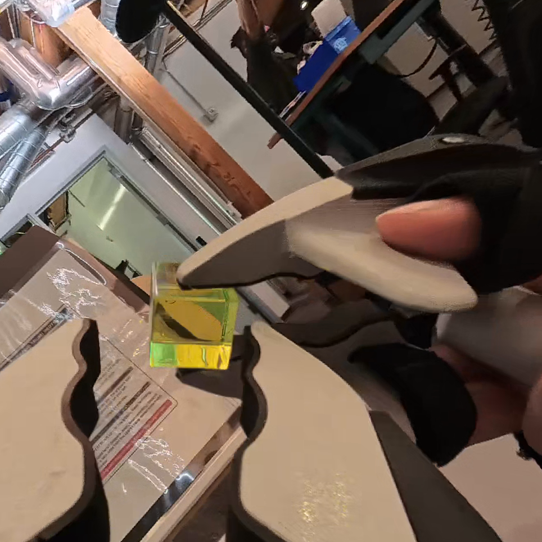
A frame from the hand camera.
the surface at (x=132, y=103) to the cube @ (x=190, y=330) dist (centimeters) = 334
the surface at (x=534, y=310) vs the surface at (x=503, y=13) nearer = surface at (x=534, y=310)
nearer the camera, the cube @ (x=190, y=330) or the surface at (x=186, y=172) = cube @ (x=190, y=330)
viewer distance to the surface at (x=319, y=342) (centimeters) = 16
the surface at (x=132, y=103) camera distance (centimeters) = 315
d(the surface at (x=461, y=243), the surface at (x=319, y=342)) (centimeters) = 5
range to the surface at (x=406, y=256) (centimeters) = 13
